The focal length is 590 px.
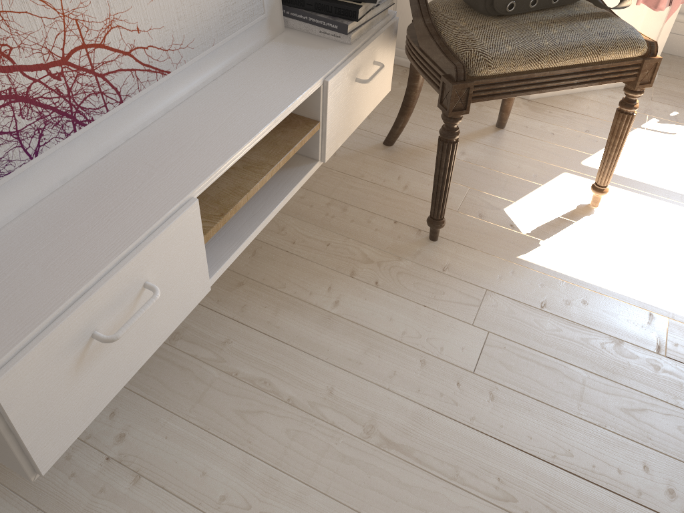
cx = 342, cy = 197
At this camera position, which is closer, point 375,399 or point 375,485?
point 375,485

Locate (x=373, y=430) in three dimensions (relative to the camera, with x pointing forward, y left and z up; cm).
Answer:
(104, -6, -41)

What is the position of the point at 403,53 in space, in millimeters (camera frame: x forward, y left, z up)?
(2101, -218, 514)

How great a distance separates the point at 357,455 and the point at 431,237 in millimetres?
569

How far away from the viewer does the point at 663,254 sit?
1.42m

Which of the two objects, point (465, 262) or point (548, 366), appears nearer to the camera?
point (548, 366)

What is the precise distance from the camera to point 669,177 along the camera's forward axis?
1.67 meters

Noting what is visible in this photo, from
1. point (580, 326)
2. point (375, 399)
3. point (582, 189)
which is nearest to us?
point (375, 399)

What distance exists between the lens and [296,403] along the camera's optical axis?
3.52 feet

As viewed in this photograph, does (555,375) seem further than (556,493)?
Yes

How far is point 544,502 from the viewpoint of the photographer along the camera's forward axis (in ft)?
3.14

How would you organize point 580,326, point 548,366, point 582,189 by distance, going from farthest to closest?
point 582,189 > point 580,326 > point 548,366

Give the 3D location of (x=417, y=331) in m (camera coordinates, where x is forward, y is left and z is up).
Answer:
(1.21, -0.16, -0.28)

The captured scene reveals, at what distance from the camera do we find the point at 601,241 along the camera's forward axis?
1.45 meters

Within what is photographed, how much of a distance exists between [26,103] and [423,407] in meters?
0.82

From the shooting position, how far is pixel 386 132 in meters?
1.78

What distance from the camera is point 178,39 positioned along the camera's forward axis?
0.98 meters

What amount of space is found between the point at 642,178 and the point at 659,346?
24.0 inches

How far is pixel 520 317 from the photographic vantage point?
1.25 meters

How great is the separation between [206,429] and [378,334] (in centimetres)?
38

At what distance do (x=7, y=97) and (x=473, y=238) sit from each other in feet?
3.43

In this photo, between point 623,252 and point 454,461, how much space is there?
28.3 inches

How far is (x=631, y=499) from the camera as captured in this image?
97cm
